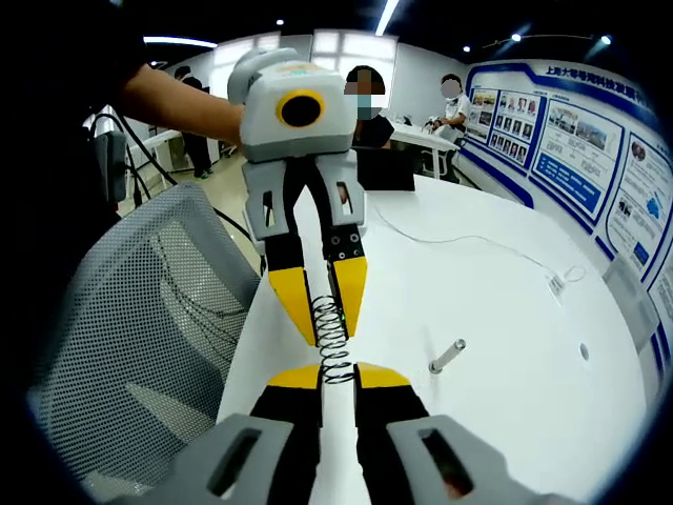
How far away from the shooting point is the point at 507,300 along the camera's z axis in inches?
11.61

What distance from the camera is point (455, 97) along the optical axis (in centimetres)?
182.1

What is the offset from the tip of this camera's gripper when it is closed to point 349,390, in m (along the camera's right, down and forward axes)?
(0.005, 0.066, 0.066)

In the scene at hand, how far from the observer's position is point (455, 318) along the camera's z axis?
26.7cm

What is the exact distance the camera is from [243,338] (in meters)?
0.222

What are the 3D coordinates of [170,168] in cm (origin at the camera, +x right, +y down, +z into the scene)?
(-282.9, -153.9, 266.8)

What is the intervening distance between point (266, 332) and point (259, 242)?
13.6cm

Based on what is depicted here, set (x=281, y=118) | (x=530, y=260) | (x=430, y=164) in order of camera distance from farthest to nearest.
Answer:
(x=430, y=164)
(x=530, y=260)
(x=281, y=118)

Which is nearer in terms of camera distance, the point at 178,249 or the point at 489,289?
the point at 178,249

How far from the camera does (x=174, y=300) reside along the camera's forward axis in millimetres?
188

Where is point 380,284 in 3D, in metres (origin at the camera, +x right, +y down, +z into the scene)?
(0.055, 0.033, 0.304)

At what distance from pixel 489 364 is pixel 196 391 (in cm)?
35.6

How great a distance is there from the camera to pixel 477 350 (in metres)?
0.227

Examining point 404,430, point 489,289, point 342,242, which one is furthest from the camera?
point 489,289

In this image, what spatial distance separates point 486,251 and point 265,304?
1.407 feet

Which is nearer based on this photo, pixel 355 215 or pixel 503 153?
pixel 355 215

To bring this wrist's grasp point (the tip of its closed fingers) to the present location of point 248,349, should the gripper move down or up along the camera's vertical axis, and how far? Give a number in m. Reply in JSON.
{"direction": "down", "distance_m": 0.034}

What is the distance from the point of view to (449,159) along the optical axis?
2.164 metres

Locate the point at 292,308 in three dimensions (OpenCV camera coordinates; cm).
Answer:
(-2.9, 2.9, 13.0)

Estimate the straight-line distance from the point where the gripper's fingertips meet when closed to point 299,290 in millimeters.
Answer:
53

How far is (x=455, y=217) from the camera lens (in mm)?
492

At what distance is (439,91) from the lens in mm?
3085

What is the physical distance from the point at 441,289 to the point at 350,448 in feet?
0.807

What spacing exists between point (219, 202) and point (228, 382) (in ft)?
7.608

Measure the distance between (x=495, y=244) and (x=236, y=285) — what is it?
0.528m

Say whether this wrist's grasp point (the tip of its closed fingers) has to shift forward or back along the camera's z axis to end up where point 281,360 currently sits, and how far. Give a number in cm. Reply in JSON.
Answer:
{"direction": "forward", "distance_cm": 8.3}

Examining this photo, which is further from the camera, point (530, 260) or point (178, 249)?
point (530, 260)
